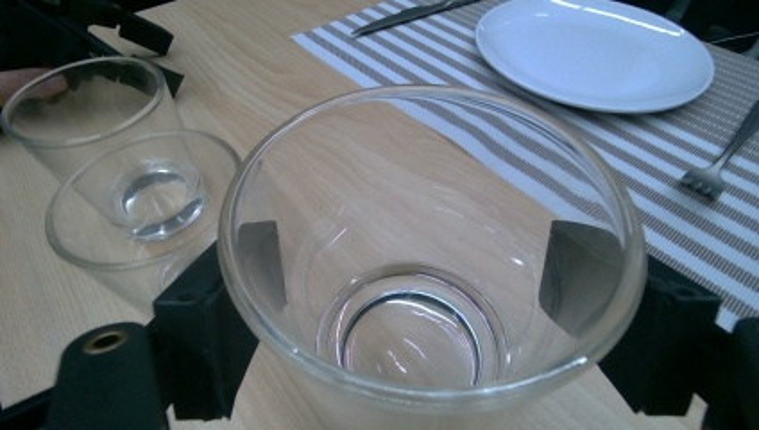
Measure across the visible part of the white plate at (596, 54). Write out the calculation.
Real span ≈ 19.7 cm
Opposite edges: (476, 37), (715, 71)
Span in the image = √((715 − 476)² + (71 − 37)²) = 241 px
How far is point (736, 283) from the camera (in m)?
0.219
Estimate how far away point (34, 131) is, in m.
0.190
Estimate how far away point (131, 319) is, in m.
0.208
